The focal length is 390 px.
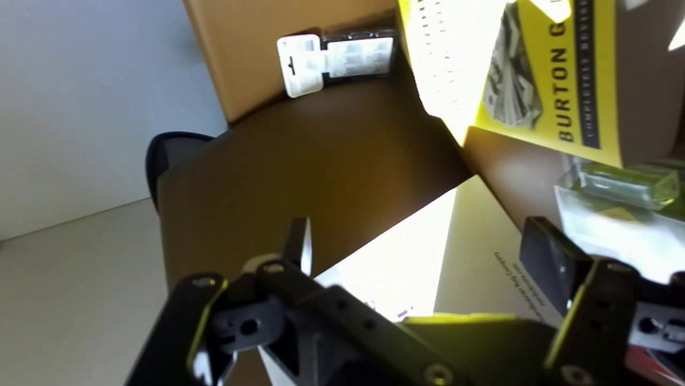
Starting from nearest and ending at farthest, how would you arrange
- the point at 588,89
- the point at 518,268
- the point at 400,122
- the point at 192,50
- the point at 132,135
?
1. the point at 588,89
2. the point at 518,268
3. the point at 400,122
4. the point at 192,50
5. the point at 132,135

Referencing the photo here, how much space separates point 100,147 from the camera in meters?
2.14

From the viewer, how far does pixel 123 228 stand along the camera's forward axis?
2.55 metres

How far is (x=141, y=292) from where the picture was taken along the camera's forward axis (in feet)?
7.59

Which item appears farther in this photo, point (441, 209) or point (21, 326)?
point (21, 326)

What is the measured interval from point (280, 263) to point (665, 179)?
0.20 metres

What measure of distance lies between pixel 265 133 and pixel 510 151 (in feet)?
1.22

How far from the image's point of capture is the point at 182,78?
1943mm

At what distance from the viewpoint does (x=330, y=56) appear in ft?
1.88

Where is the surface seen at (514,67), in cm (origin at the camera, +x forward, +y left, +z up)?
(23.3, -10.0, 7.5)

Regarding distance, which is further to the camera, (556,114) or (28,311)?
(28,311)

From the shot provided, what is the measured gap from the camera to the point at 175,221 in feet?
2.02

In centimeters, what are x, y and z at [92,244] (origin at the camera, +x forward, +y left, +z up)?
(250.1, 161.1, -32.5)

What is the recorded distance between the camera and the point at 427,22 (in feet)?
0.99

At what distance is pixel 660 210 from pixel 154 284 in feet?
8.37

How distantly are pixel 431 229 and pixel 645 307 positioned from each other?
303 mm

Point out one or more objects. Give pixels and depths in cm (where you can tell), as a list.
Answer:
- white tag (358, 57): 58.3 cm
- white printed card (481, 251): 39.1 cm
- yellow book (546, 80): 21.3 cm
- clear plastic package (626, 185)

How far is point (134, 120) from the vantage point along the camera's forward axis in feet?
6.77
